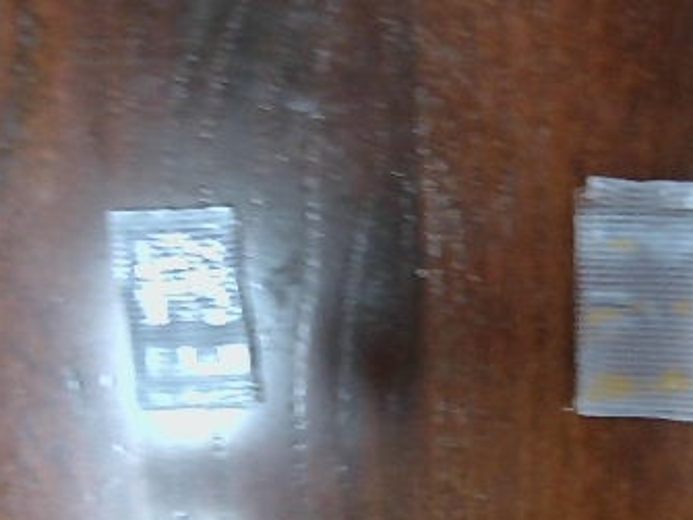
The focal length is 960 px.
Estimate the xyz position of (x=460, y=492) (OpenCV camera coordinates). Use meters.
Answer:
(0.030, 0.062, 0.252)

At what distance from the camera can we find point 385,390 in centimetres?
25.0

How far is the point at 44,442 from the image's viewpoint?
25.5 cm

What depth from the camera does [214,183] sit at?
0.806 ft

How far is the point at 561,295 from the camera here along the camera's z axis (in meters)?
0.245

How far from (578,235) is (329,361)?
2.81 inches

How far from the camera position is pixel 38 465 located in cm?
25.6

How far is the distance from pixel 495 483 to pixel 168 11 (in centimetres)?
14.6

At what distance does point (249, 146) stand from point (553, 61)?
0.256 ft

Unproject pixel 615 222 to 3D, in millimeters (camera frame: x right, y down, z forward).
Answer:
(68, -9, 242)

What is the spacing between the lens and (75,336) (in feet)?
0.824

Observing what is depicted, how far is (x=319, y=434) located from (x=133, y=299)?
0.196 feet

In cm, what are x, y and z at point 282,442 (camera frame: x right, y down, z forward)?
(-1.7, 4.8, 25.2)

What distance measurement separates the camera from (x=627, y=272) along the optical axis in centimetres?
24.3

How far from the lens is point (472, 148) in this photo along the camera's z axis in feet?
0.795

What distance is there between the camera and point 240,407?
0.825 feet

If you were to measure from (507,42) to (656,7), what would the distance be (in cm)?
3.7

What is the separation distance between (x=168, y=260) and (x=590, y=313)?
10.9 centimetres
